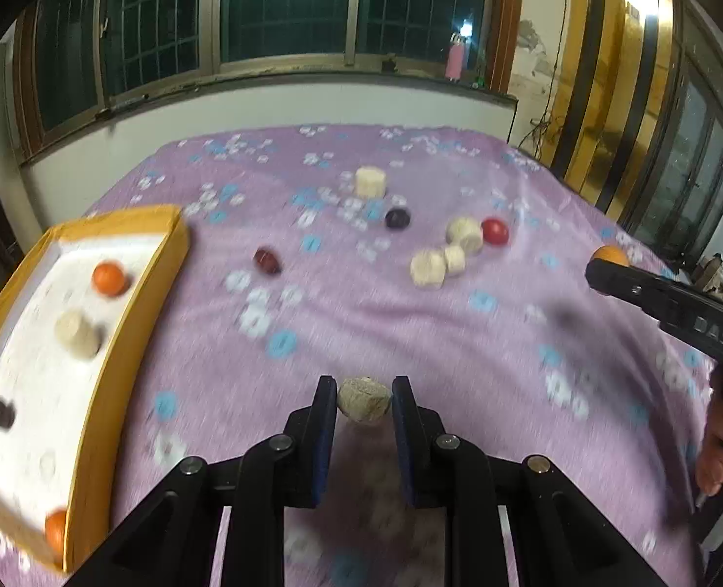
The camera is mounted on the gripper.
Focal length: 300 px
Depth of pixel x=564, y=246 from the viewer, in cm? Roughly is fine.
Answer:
29 cm.
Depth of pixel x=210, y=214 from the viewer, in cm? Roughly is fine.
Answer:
30 cm.
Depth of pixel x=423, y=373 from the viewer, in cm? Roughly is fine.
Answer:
18 cm.
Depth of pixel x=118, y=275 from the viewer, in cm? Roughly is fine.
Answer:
20 cm.
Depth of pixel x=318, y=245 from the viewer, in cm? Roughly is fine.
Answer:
26 cm.
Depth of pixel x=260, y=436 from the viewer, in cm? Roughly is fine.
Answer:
14 cm.
